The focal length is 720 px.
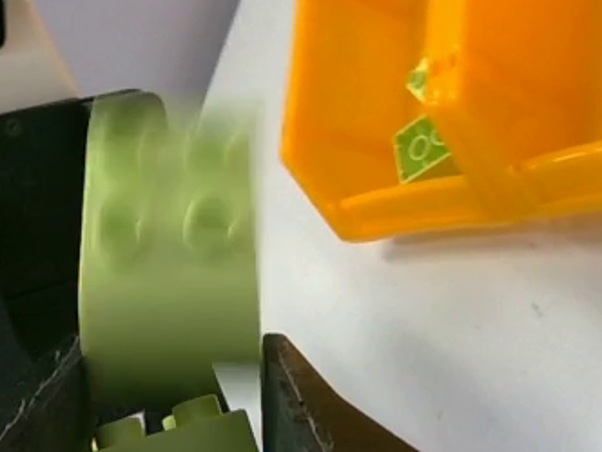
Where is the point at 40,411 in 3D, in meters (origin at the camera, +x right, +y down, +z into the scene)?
(-0.036, 0.026, 0.094)

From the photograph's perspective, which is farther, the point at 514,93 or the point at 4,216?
the point at 514,93

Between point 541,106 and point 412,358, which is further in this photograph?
point 412,358

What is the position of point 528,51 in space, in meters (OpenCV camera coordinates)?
(0.095, -0.073, 0.320)

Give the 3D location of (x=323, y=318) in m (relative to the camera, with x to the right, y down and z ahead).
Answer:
(0.014, 0.061, 0.471)

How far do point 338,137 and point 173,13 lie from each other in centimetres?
34.9

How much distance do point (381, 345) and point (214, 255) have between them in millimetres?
304

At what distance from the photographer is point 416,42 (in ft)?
1.46

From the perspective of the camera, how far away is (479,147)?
12.03 inches

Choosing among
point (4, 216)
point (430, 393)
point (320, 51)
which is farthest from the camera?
point (320, 51)

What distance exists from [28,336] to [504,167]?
20.2 centimetres

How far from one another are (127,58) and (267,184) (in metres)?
0.23

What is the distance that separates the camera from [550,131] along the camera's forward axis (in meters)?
0.32

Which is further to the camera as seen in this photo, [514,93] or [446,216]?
[446,216]

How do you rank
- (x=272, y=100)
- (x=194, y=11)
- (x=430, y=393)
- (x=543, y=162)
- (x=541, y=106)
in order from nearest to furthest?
1. (x=543, y=162)
2. (x=541, y=106)
3. (x=430, y=393)
4. (x=272, y=100)
5. (x=194, y=11)

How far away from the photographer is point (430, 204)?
35.5cm

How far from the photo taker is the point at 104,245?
0.13 metres

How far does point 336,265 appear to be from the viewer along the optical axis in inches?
18.50

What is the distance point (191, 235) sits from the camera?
12.9cm

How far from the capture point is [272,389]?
0.376ft

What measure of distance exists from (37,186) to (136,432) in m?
0.10

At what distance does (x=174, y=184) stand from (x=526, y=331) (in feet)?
0.83

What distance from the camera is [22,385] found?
10.5 centimetres
